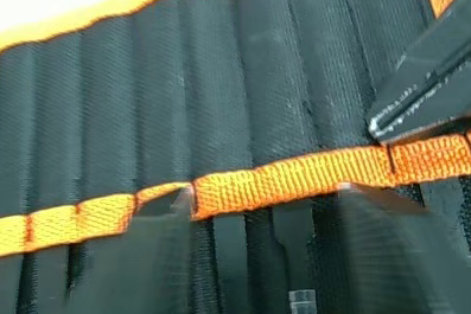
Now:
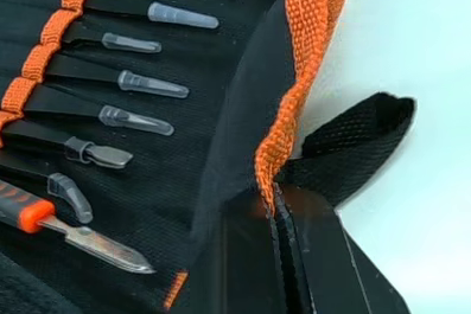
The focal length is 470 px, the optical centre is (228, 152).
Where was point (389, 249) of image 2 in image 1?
out of view
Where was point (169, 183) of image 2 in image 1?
out of view
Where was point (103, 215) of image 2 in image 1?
out of view
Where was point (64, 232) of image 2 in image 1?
out of view
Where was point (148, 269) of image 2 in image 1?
out of view
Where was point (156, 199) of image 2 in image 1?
out of view
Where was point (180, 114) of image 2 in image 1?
out of view
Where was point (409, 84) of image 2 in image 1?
out of view
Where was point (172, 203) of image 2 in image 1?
out of view
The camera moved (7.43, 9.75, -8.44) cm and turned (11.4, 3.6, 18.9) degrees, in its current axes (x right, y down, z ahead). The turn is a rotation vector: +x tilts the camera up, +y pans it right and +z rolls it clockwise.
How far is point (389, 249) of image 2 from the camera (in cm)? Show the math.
Match in image 1: out of view, so can't triangulate
Depth ≈ 11.4 cm
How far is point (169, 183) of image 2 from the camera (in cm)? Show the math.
Match in image 1: out of view, so can't triangulate
Depth ≈ 12.9 cm
